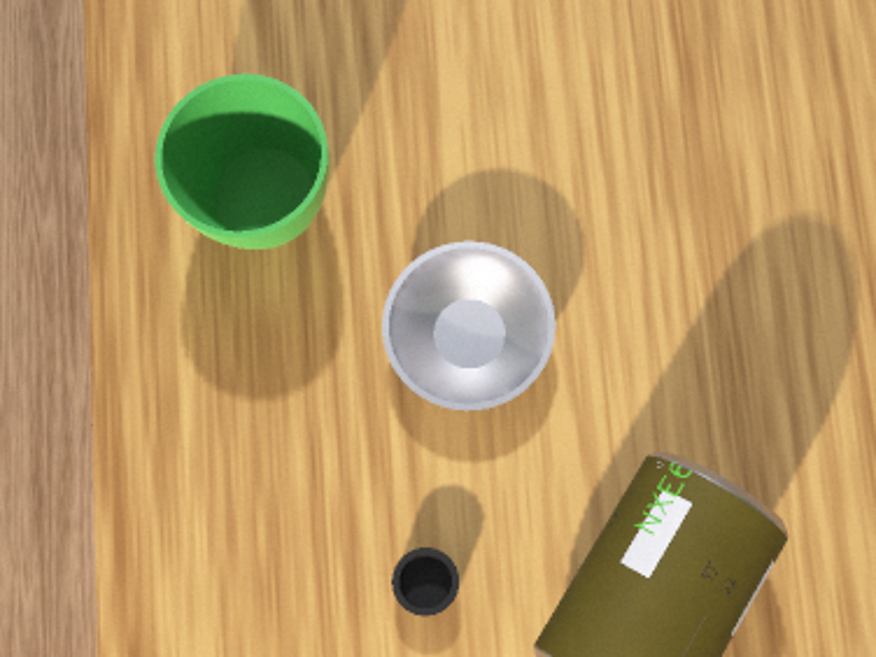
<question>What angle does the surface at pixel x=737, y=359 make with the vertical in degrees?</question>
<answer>90</answer>
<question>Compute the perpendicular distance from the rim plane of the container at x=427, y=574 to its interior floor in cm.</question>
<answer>1.3</answer>
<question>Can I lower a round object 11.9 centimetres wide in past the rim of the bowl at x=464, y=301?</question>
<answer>No.</answer>
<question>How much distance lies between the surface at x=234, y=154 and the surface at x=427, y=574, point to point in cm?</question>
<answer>23.4</answer>
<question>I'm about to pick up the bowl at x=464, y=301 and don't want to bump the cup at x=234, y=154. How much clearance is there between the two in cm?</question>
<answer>5.0</answer>
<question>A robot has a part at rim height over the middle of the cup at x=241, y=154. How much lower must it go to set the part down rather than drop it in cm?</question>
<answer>5.9</answer>
